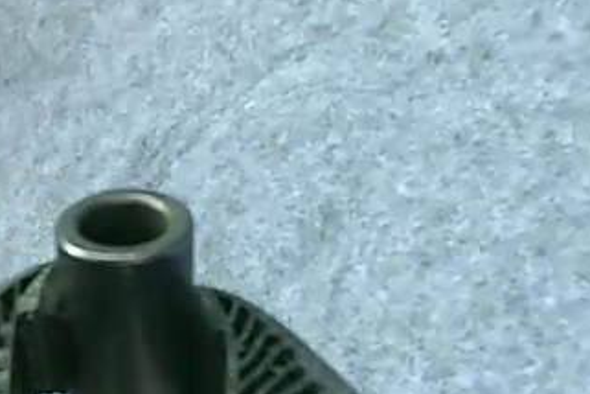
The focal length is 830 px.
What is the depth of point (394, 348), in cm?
17.9
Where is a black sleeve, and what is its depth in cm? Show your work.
Location: (124, 306)
Endpoints: (35, 345), (206, 311)
Apparent span = √((206 − 35)² + (345 − 311)²) = 174 px
Real span ≈ 2.4 cm
Distance = focal length × real span / apparent span = 830 × 2.4 / 174 = 11.4 cm
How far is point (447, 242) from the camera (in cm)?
18.2
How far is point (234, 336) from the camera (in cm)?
11.1
